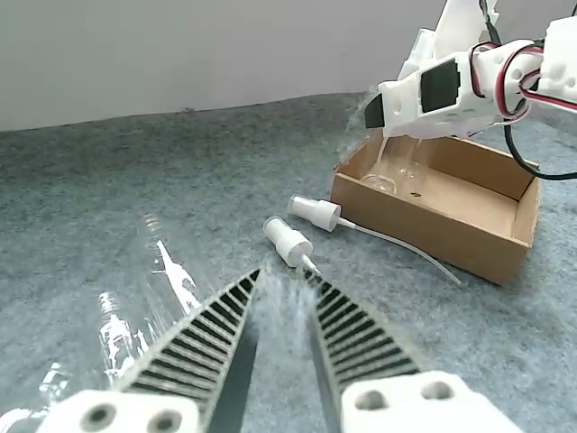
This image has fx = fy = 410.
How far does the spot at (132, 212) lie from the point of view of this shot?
about 32.4cm

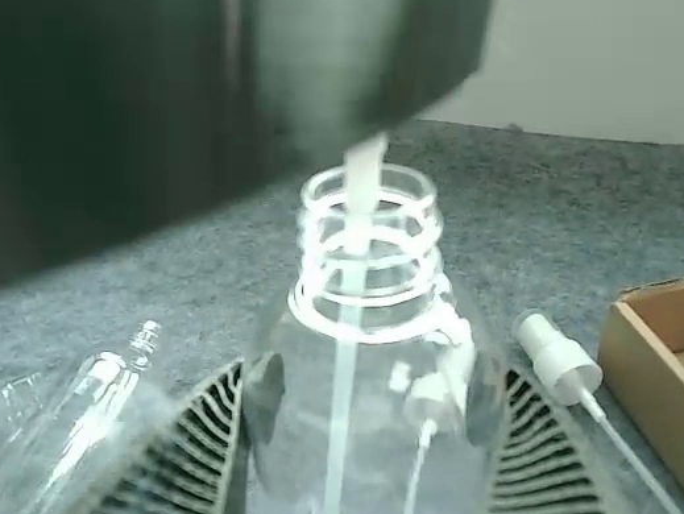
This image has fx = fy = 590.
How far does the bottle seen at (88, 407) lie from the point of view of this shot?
about 25.7cm

